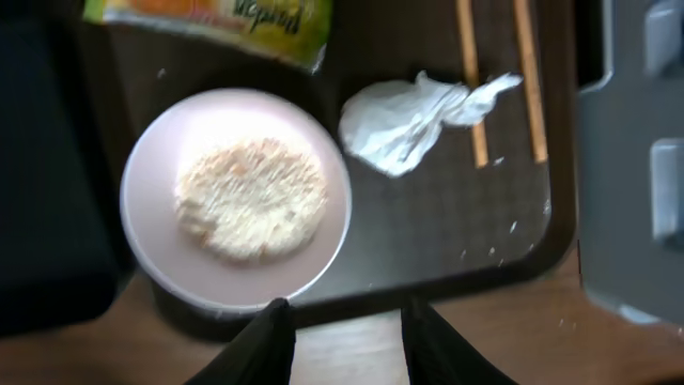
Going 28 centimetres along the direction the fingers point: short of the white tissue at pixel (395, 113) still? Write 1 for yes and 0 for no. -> 0
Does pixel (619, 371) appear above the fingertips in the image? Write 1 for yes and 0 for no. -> 0
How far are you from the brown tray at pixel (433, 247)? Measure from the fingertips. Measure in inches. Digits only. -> 7
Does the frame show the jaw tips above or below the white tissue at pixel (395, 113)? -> below
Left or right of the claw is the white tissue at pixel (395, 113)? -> right
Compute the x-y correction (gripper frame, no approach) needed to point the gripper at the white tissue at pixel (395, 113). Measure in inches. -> right 1, up 1
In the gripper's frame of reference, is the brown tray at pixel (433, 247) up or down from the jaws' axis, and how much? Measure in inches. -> down 3
